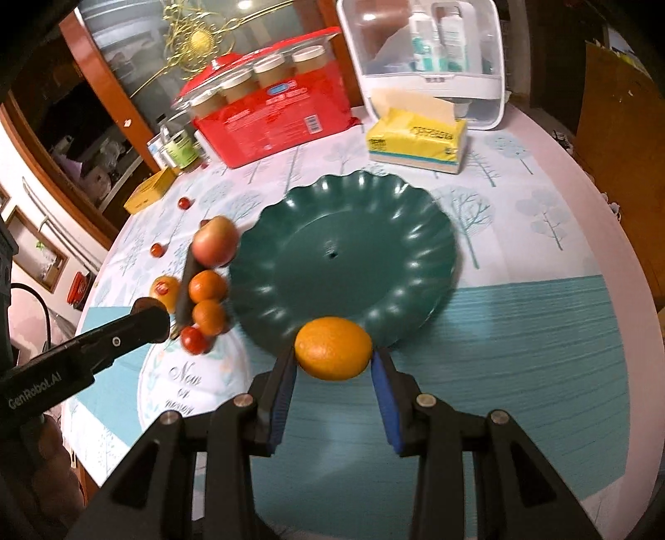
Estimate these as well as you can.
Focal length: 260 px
Question: I want to know how far the point at (238, 145) is from the point at (484, 281). Answer in mm. No need to be exact. Just the number.
Answer: 479

Question: which one is more distant the point at (238, 145) or the point at (402, 307)
Answer: point at (238, 145)

Question: Which has the larger distance to the camera, the point at (360, 79) or the point at (166, 131)?
Answer: point at (166, 131)

